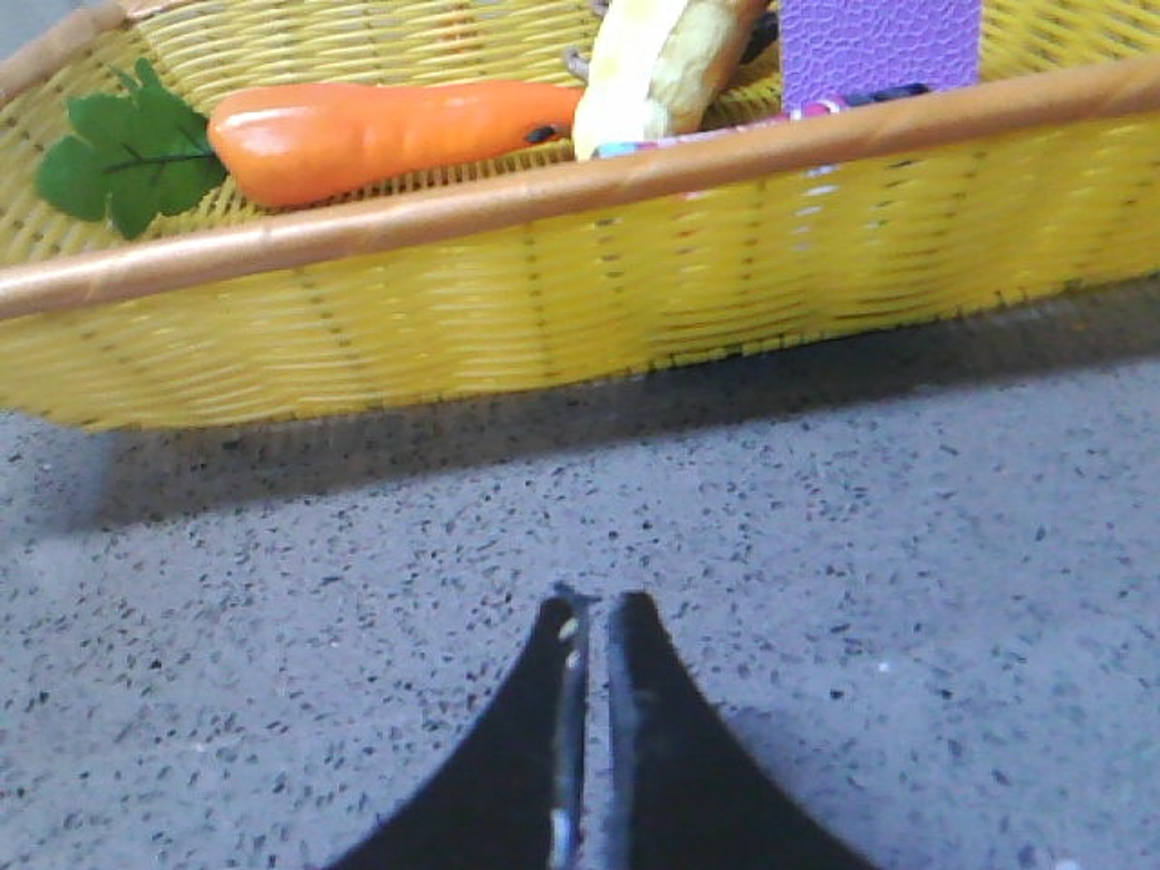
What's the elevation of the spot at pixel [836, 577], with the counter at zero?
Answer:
0.0 centimetres
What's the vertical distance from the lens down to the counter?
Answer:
13.8 centimetres
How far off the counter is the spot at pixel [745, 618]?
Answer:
0.0 centimetres
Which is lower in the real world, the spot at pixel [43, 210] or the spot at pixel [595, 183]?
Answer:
The spot at pixel [43, 210]
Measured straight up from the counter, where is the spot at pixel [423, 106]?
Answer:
3.4 centimetres
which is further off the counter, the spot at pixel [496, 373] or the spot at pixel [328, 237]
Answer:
The spot at pixel [328, 237]
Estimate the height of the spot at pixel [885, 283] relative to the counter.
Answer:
2.7 centimetres
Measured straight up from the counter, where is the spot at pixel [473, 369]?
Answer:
1.8 centimetres
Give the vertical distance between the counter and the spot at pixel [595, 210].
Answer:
6.4 centimetres
